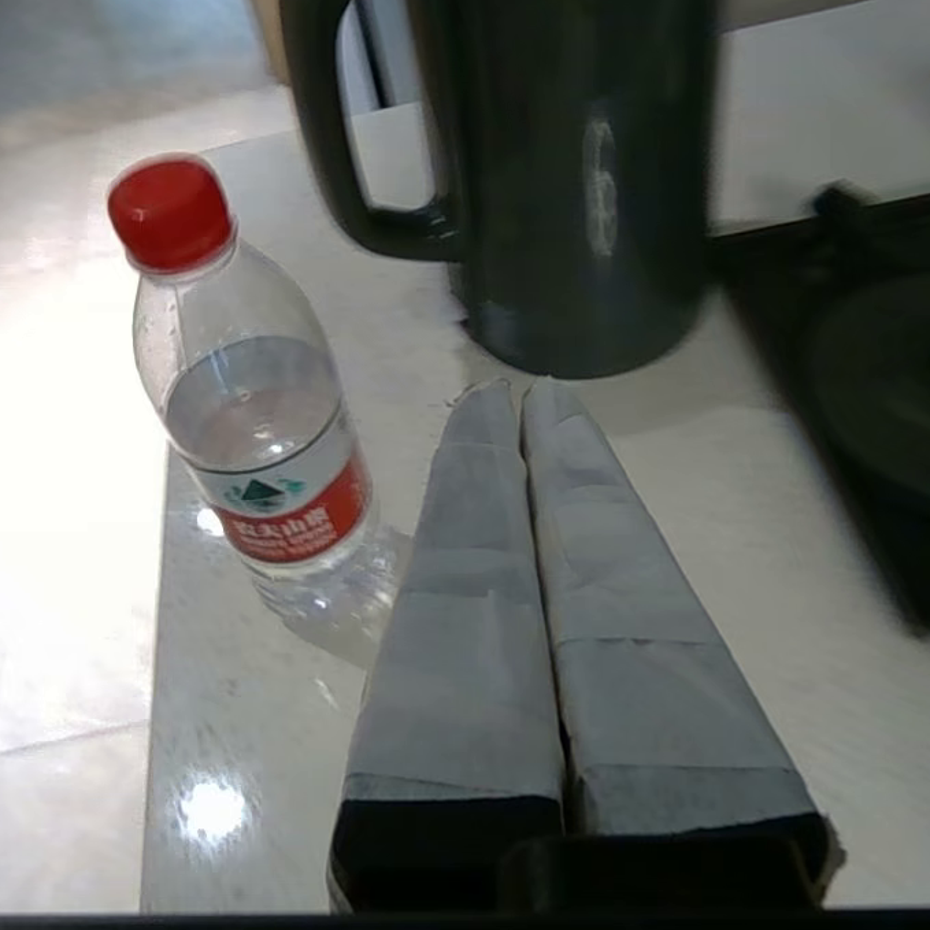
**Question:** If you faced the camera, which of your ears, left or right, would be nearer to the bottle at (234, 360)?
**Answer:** Right.

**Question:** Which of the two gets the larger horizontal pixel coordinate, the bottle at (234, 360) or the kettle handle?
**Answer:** The kettle handle.

